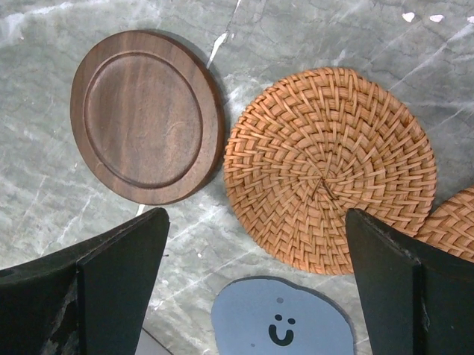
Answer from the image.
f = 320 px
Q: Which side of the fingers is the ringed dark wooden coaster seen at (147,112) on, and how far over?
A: About 5.7 cm left, I think.
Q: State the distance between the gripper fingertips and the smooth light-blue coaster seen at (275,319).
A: Distance is 7.3 cm.
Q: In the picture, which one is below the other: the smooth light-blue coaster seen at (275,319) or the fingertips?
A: The smooth light-blue coaster seen at (275,319) appears below the fingertips in the picture.
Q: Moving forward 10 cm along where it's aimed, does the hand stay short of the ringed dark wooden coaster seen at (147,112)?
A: no
